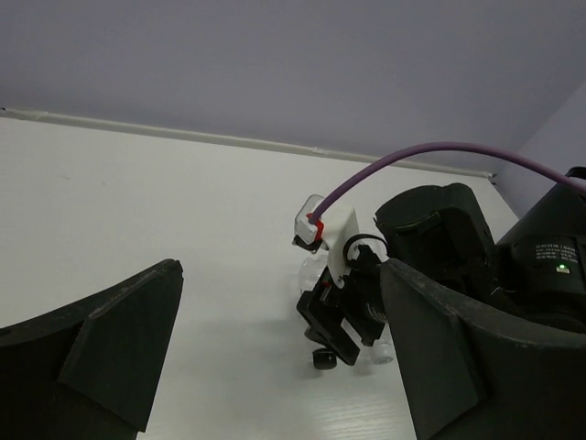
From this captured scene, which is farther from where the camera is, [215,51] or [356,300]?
[215,51]

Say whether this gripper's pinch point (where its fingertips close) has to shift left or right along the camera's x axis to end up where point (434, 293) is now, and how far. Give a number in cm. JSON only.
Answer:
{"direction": "right", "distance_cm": 4.6}

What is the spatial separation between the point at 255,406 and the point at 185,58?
22.31 inches

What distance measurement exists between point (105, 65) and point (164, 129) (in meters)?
0.146

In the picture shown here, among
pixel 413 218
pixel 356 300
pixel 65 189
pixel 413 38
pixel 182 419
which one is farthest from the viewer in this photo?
pixel 413 38

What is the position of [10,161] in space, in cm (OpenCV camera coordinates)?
(-43.2, -9.6, 53.7)

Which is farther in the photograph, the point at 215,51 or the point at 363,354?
the point at 215,51

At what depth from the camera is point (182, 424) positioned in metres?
0.379

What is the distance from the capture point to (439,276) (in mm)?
271

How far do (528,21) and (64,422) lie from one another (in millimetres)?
900

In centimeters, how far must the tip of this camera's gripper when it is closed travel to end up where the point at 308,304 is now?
19.0

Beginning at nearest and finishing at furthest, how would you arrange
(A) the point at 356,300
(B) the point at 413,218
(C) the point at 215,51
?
(B) the point at 413,218 → (A) the point at 356,300 → (C) the point at 215,51

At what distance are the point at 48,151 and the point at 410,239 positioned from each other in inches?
23.15

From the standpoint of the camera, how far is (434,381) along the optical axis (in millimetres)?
97

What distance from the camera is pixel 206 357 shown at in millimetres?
432

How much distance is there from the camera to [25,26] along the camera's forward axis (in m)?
0.548

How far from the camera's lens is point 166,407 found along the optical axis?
0.385 metres

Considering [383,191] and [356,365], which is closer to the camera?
[356,365]

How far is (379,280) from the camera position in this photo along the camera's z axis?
0.329 meters

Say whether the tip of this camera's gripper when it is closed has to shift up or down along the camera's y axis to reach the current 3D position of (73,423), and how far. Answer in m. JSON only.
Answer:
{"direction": "down", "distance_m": 0.027}

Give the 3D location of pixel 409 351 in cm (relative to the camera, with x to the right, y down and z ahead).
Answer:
(3.7, 4.1, 11.7)

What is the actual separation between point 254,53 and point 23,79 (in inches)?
15.58

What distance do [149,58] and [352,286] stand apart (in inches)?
21.22

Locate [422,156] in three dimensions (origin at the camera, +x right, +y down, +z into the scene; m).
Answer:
(0.322, -0.174, 0.906)

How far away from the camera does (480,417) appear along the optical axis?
0.243ft

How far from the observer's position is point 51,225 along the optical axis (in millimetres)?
486

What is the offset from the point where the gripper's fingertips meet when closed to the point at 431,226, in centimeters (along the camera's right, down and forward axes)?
(10.5, -1.5, 11.0)
